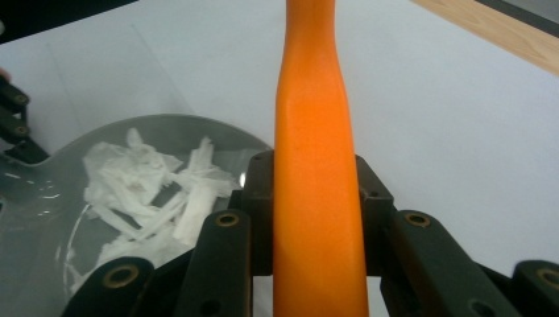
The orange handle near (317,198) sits 75 millimeters from the camera.
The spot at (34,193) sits 215 millimeters from the camera.
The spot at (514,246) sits 187 millimeters from the camera.
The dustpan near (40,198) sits 214 millimeters from the camera.
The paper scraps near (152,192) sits 220 millimeters from the camera.
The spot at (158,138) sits 237 millimeters from the camera.
